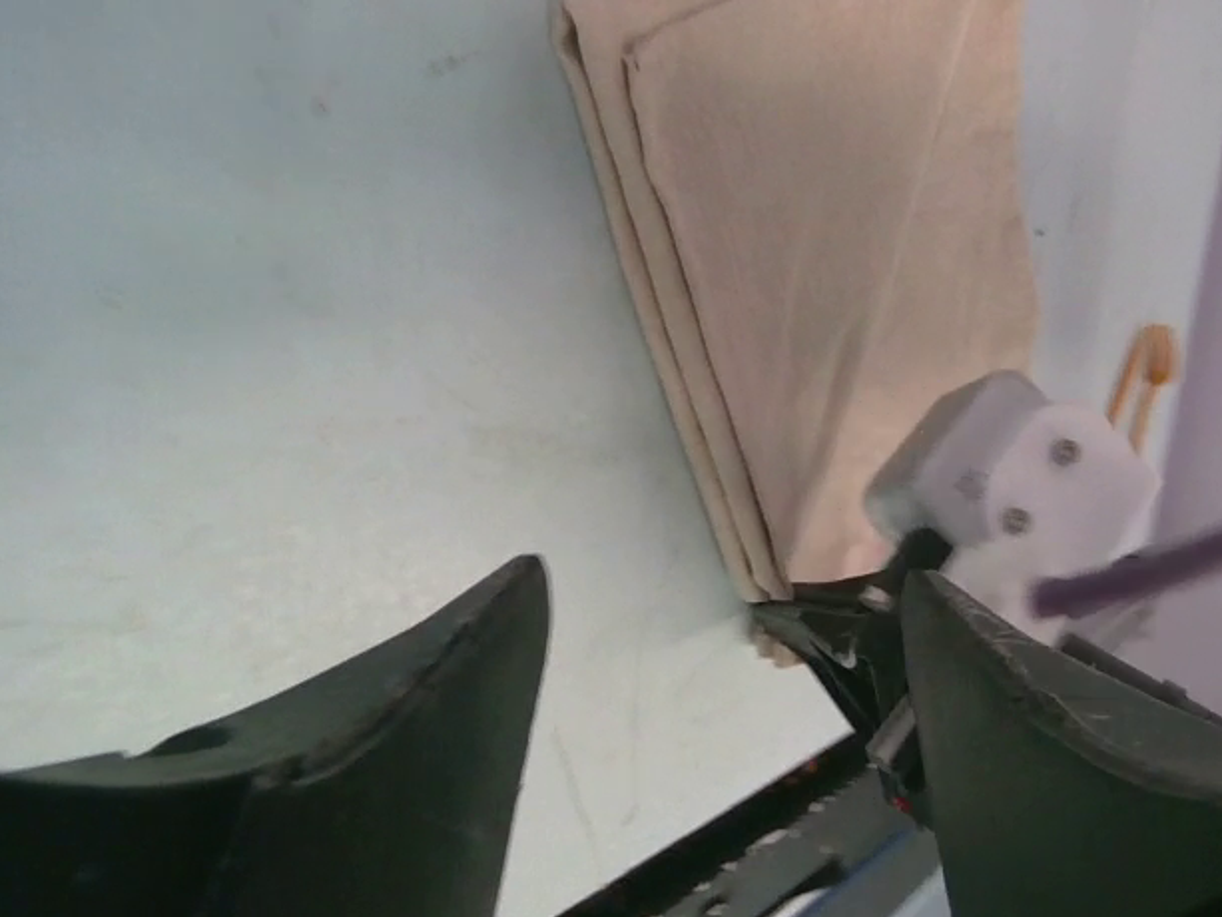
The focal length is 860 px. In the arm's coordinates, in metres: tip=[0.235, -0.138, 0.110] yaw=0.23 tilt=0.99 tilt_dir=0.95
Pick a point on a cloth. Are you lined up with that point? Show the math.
Cloth: pixel (802, 120)
Where the gripper would land if lowered vertically: (415, 474)
Error right in the picture: about 0.155 m
Error up in the picture: about 0.094 m
Picture right, in the arm's axes = (cos(yaw), sin(yaw)) = (cos(0.23), sin(0.23)) = (0.974, 0.228)
Picture up, in the arm's axes = (-sin(yaw), cos(yaw)) = (-0.228, 0.974)
Move = error right * picture right + error up * picture up = 0.155 * (0.974, 0.228) + 0.094 * (-0.228, 0.974) = (0.130, 0.127) m
New position = tip + move = (0.235, -0.138) + (0.130, 0.127) = (0.365, -0.011) m
Distance to move = sqrt(0.130^2 + 0.127^2) = 0.182 m
Lined up (within 0.02 m)? 0.182 >= 0.02, so no
